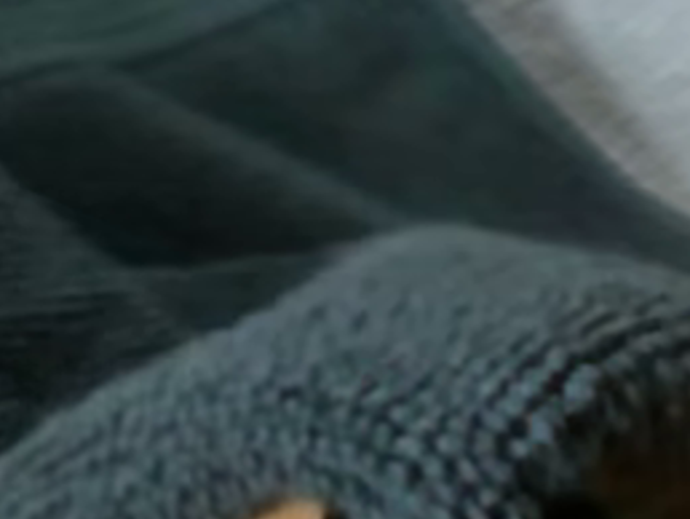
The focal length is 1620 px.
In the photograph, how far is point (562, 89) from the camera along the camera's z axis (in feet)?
1.368

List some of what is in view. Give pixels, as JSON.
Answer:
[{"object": "cloth", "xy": [41, 276]}]

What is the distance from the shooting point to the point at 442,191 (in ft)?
1.336

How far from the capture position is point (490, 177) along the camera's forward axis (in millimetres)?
411

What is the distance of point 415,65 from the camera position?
429 mm

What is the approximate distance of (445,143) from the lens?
41.5 cm

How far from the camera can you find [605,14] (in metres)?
0.411

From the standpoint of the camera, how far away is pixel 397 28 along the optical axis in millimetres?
435
